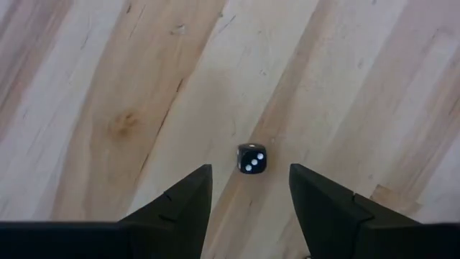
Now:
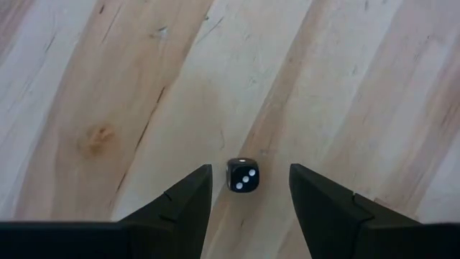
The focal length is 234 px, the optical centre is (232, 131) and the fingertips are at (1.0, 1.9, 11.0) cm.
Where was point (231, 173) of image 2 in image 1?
[241, 156]
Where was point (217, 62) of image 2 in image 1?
[230, 56]
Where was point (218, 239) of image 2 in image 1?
[229, 217]
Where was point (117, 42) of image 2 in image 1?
[141, 39]
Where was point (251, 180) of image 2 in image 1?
[260, 163]
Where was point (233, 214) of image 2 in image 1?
[243, 194]
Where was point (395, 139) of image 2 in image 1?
[399, 129]
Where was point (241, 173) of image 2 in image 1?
[251, 157]
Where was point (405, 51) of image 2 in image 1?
[411, 45]
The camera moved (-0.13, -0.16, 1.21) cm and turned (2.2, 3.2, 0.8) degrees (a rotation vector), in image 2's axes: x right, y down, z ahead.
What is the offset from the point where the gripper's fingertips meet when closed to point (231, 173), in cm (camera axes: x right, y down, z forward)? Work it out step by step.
Same point in image 1: (241, 156)
Lens distortion: small
With the camera's turn undone = (241, 156) rotated by (-2.2, -3.2, -0.8) degrees = (228, 165)
Shift in y = 165 - 173 = -8 px, too small to triangulate
Depth ≈ 10.9 cm
Right of the camera = (x - centre x) * depth / focal length = (231 - 232) * 10.9 / 234 = 0.0 cm
Down from the camera = (y - centre y) * depth / focal length = (173 - 131) * 10.9 / 234 = 2.0 cm
Offset = (right, down, depth) - fingertips = (0.0, 2.0, 10.9) - (1.0, 1.9, 11.0) = (-1.0, 0.1, -0.1) cm
Would closing now pinch that exact spot? yes
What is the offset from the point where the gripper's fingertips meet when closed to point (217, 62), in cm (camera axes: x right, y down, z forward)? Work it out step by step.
Same point in image 1: (230, 56)
Lens distortion: small
With the camera's turn undone = (230, 56) rotated by (-2.2, -3.2, -0.8) degrees = (216, 66)
Shift in y = 66 - 62 = 4 px, too small to triangulate
Depth ≈ 11.2 cm
Right of the camera = (x - centre x) * depth / focal length = (217 - 232) * 11.2 / 234 = -0.7 cm
Down from the camera = (y - centre y) * depth / focal length = (62 - 131) * 11.2 / 234 = -3.3 cm
Offset = (right, down, depth) - fingertips = (-0.7, -3.3, 11.2) - (1.0, 1.9, 11.0) = (-1.7, -5.2, 0.2) cm
Would closing now pinch that exact spot? no
